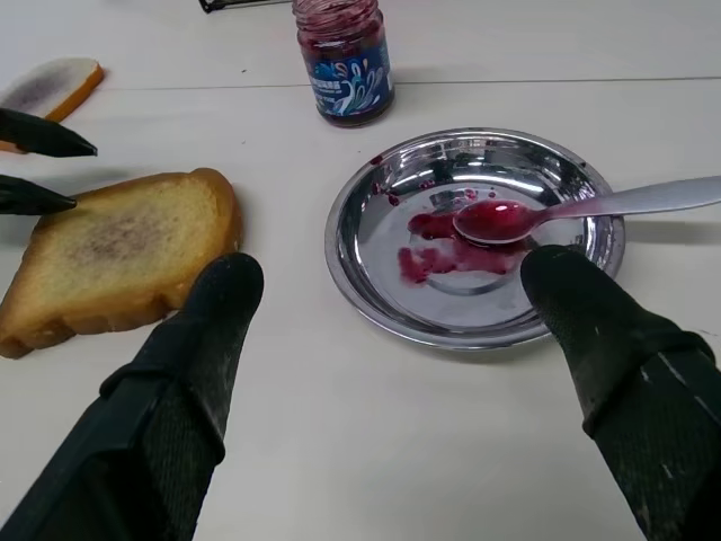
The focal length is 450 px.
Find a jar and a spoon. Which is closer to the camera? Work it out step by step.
Jar: pixel (341, 33), depth ≈ 27.1 cm
Spoon: pixel (487, 222), depth ≈ 24.1 cm
Depths: 24.1 < 27.1
Closer to the camera: spoon
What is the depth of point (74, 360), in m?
0.248
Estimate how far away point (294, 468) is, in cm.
19.3
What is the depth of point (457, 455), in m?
0.183
